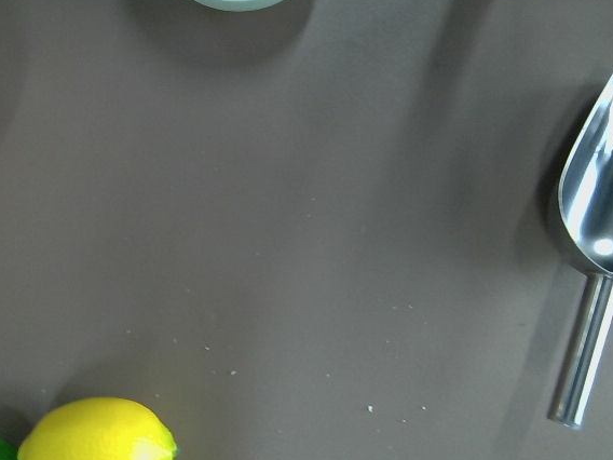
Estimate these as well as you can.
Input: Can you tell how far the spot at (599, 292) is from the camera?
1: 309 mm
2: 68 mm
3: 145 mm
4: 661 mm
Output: 1
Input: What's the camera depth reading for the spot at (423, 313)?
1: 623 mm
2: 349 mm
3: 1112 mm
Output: 2
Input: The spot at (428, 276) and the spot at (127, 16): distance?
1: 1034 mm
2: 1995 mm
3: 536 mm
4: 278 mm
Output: 4
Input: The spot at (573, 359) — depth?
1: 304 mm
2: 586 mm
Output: 1
